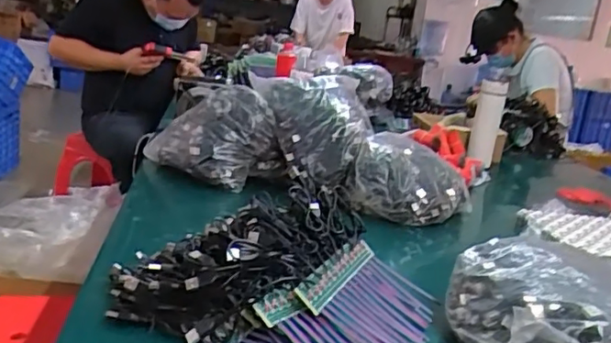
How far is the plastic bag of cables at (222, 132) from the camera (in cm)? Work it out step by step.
Edge pixels: (143, 151), (281, 151)
True size ≈ 25.9 cm
Size in the image = 281 − 143 = 138 px
Focal length ≈ 580 px
Depth = focal length × true size / size in the image = 580 × 25.9 / 138 = 108.9 cm
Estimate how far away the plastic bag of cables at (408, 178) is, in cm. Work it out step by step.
Edge pixels: (346, 191), (469, 191)
True size ≈ 21.4 cm
Size in the image = 469 − 346 = 123 px
Depth = focal length × true size / size in the image = 580 × 21.4 / 123 = 100.9 cm
